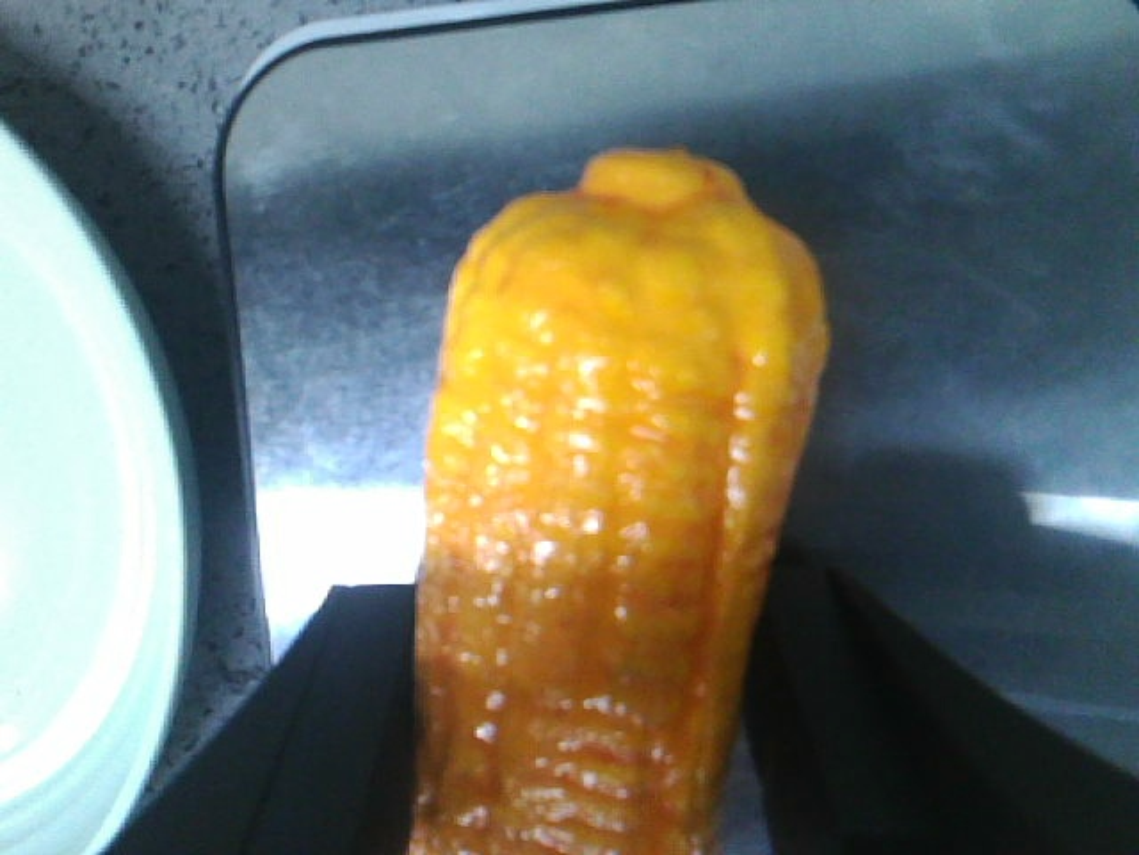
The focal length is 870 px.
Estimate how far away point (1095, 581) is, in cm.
12.2
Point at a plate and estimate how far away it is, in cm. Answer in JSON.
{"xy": [96, 508], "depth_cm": 18.3}
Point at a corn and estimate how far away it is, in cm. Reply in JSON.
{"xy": [634, 339], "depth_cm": 9.1}
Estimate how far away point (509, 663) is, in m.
0.095
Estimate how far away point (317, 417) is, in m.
0.145
